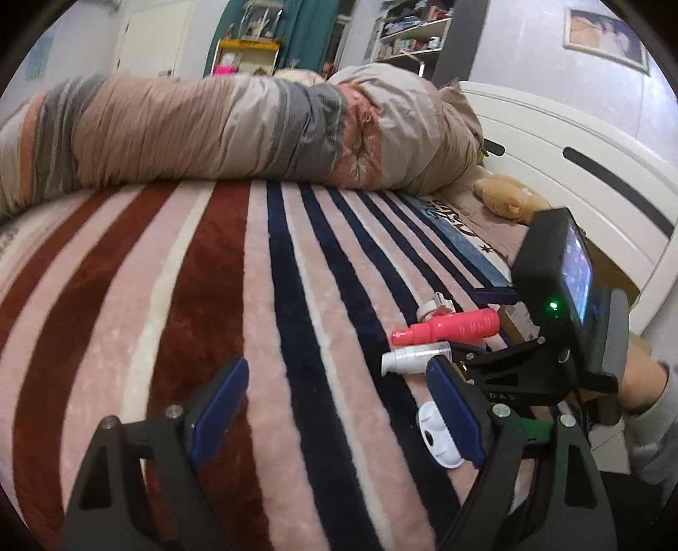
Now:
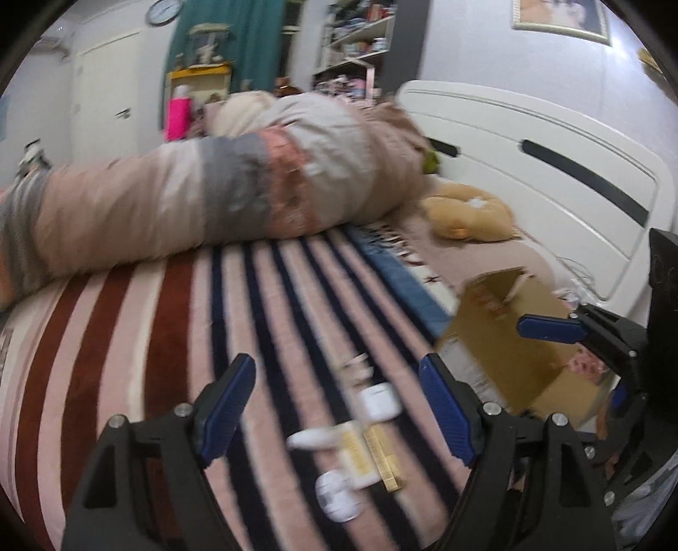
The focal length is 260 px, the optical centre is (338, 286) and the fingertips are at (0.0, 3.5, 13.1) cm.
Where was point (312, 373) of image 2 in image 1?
[392, 297]
